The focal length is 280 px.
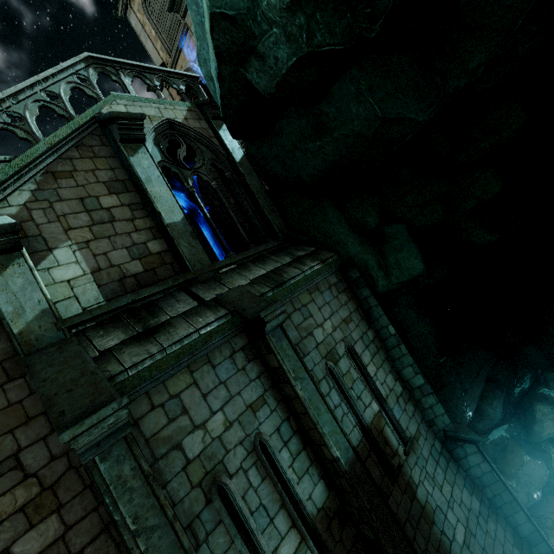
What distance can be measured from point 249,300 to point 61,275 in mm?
3551

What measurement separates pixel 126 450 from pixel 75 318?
2419mm

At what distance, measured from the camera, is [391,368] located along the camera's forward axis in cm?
812

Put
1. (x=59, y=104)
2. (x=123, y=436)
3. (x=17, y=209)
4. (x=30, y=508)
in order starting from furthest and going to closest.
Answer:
(x=59, y=104), (x=17, y=209), (x=30, y=508), (x=123, y=436)

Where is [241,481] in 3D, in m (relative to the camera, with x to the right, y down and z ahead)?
(-0.60, 3.42, 4.63)

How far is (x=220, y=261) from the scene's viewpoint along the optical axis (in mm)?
6809

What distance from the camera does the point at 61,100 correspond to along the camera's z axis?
646cm

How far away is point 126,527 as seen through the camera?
10.5 ft

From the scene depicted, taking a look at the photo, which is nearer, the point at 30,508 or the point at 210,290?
the point at 30,508

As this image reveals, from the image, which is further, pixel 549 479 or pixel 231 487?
pixel 549 479

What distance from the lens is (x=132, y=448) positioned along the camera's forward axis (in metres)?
3.52

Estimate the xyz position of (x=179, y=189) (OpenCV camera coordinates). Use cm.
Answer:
(-374, -337, 1063)

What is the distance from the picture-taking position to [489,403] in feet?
43.1

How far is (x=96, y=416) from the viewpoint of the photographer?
320 cm

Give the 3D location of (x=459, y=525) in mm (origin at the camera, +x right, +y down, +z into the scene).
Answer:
(4594, 6253, 6984)

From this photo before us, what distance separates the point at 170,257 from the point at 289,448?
4848mm

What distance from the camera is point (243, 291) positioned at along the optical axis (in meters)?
6.15

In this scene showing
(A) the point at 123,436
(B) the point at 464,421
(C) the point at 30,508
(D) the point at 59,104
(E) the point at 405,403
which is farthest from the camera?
(B) the point at 464,421

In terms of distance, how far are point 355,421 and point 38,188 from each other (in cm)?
847

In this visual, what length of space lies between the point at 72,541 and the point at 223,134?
9762mm

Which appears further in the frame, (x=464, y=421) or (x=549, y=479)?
(x=549, y=479)

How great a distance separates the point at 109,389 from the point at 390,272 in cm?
744

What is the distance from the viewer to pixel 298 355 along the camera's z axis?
18.4 ft
